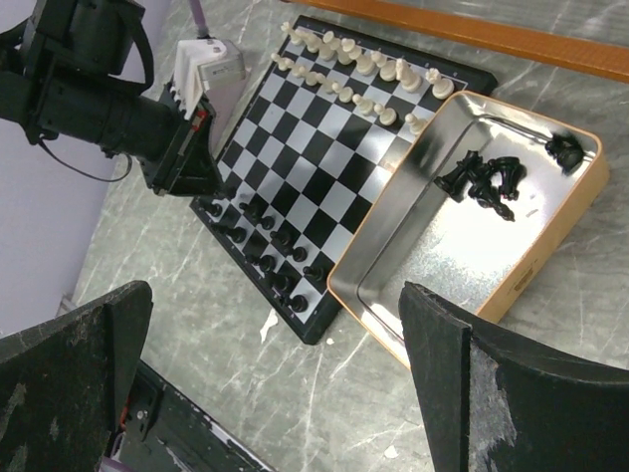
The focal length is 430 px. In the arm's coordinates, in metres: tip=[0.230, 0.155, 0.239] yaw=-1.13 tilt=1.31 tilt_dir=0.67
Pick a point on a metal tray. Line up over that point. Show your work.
Metal tray: pixel (431, 241)
Where the gripper would land: (488, 346)
Offset right in the image ≈ -0.033 m
Offset up in the image ≈ 0.087 m
Image right, in the arm's axes = (cos(yaw), sin(yaw)) = (cos(-1.13), sin(-1.13)) = (0.427, -0.904)
Image up, in the arm's axes = (-sin(yaw), cos(yaw)) = (0.904, 0.427)
Move = offset right × image right + offset up × image up = -0.033 × (0.427, -0.904) + 0.087 × (0.904, 0.427) = (0.065, 0.067) m
Target = tip + move = (0.230, 0.155) + (0.065, 0.067) = (0.295, 0.222) m
Distance to move = √(0.065² + 0.067²) = 0.093 m
Lined up before the move (within 0.02 m)? 0.093 ≥ 0.02, so no
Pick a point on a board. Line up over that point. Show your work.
Board: pixel (309, 159)
Where the gripper would land: (488, 346)
Offset right in the image ≈ -0.148 m
Offset up in the image ≈ 0.201 m
Image right, in the arm's axes = (cos(yaw), sin(yaw)) = (cos(-1.13), sin(-1.13)) = (0.427, -0.904)
Image up, in the arm's axes = (-sin(yaw), cos(yaw)) = (0.904, 0.427)
Move = offset right × image right + offset up × image up = -0.148 × (0.427, -0.904) + 0.201 × (0.904, 0.427) = (0.119, 0.220) m
Target = tip + move = (0.230, 0.155) + (0.119, 0.220) = (0.349, 0.375) m
Distance to move = √(0.119² + 0.220²) = 0.250 m
Lined up before the move (within 0.02 m)? 0.250 ≥ 0.02, so no
